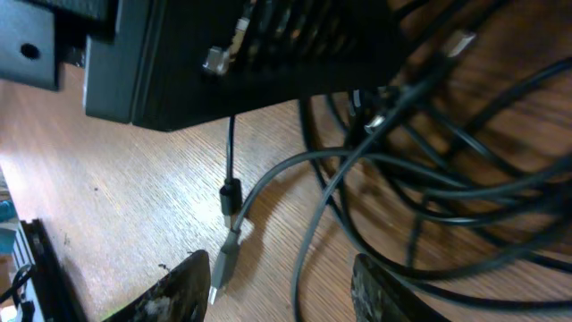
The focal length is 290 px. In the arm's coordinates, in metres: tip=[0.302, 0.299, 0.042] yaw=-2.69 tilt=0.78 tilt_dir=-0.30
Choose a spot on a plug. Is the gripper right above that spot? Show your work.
Plug: at (225, 264)
Spot straight below the gripper: (345, 242)
Gap right in the image: about -0.071 m
Gap up in the image: about -0.020 m
Image right, in the arm's axes = (cos(yaw), sin(yaw)) = (cos(-2.69), sin(-2.69)) = (-0.900, -0.436)
Image up, in the arm's axes = (-sin(yaw), cos(yaw)) = (0.436, -0.900)
Move = gap right * image right + gap up * image up = -0.071 * (-0.900, -0.436) + (-0.020) * (0.436, -0.900) = (0.055, 0.049) m
Goal = tip + move = (0.302, 0.299) + (0.055, 0.049) = (0.357, 0.348) m
Distance to move = sqrt(0.055^2 + 0.049^2) = 0.074 m
Lined up (within 0.02 m)? 0.074 >= 0.02, so no
